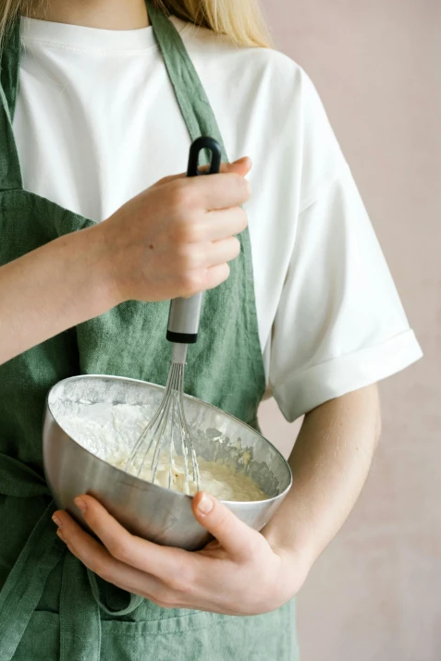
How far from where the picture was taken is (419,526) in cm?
145

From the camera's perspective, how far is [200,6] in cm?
95

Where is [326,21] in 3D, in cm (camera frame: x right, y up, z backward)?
(17, 49, -128)

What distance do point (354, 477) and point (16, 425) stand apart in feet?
1.15

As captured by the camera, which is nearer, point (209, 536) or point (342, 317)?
point (209, 536)

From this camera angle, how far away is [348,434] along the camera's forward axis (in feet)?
2.77

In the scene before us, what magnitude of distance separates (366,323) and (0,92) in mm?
447

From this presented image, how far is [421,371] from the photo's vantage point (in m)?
1.40

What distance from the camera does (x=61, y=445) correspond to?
24.7 inches

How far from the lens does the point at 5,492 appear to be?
31.4 inches

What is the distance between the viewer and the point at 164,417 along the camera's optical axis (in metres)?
0.74

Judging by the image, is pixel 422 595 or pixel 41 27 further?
pixel 422 595

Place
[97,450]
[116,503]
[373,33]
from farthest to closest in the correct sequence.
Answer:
[373,33]
[97,450]
[116,503]

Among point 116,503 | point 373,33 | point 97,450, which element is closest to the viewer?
point 116,503

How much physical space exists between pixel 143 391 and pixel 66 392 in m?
0.08

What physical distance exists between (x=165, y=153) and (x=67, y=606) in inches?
18.2

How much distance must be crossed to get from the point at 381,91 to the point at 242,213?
0.80 metres

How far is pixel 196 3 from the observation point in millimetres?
950

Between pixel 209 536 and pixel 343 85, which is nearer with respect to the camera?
pixel 209 536

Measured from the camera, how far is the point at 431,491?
56.8 inches

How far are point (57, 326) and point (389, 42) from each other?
36.1 inches

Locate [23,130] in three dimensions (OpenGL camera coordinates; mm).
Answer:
(-201, 204, -822)

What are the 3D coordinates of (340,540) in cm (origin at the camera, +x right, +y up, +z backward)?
(21, -37, -141)
